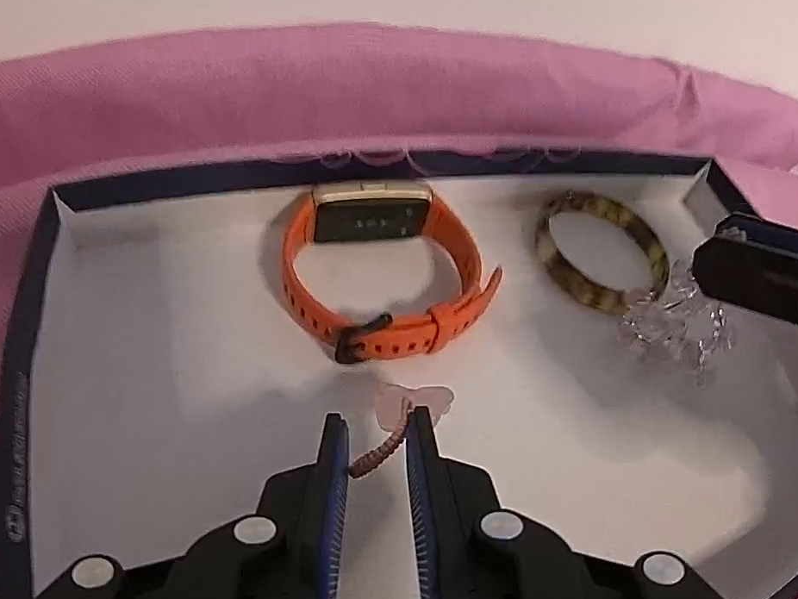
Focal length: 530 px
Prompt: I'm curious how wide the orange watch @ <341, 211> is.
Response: 6.7 cm

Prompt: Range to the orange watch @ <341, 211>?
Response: 17.7 cm

